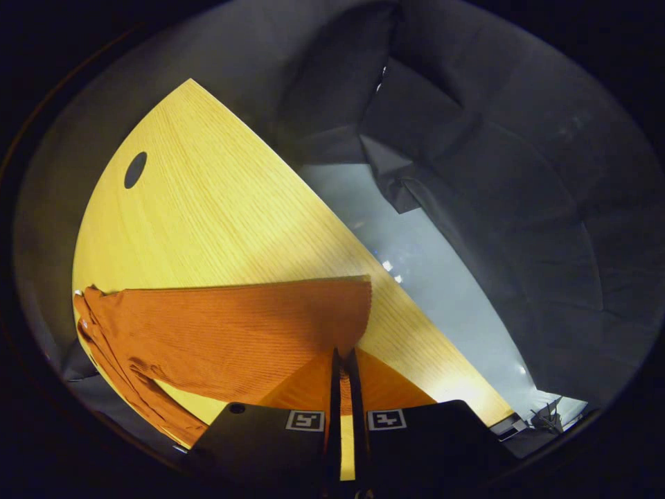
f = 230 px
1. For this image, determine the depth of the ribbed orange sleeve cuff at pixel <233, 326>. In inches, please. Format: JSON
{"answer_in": 5.1}
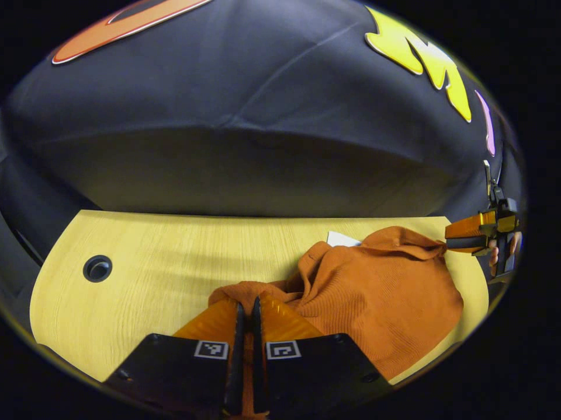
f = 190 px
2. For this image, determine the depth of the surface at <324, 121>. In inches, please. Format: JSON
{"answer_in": 6.6}
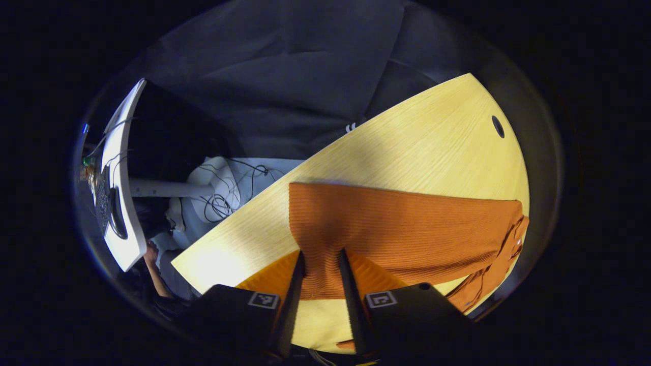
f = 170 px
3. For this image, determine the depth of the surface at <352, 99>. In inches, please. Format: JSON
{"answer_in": 20.1}
